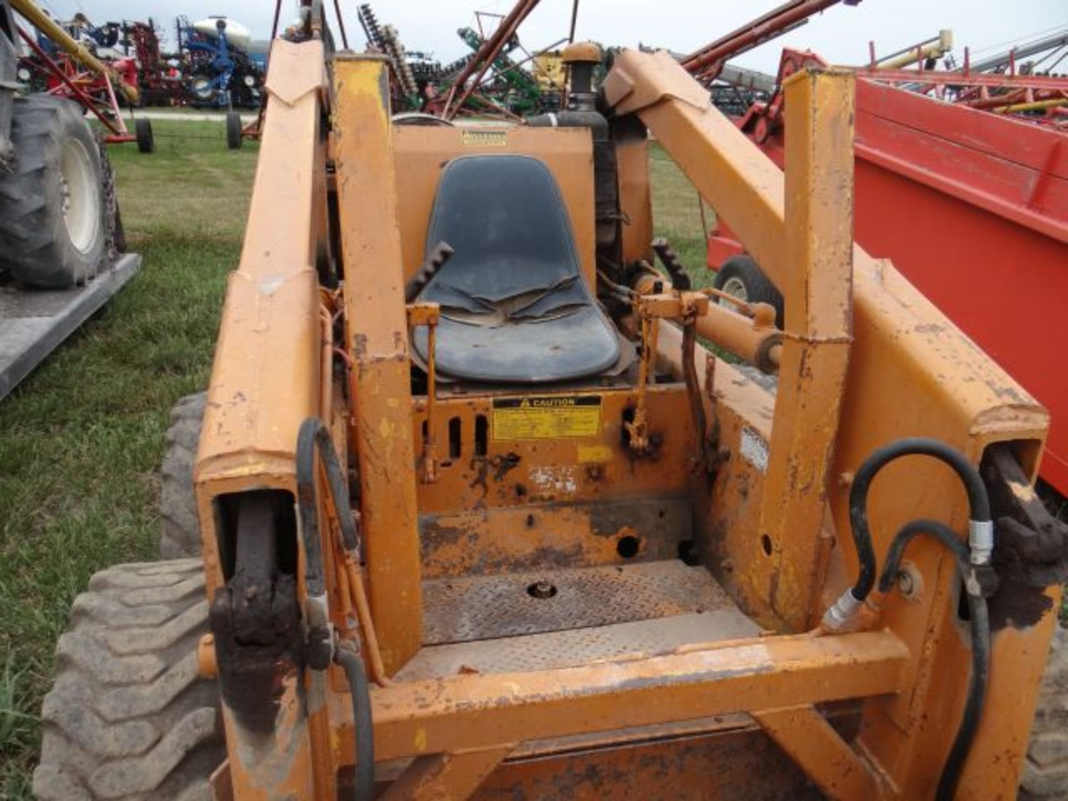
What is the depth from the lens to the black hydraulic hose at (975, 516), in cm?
172.7
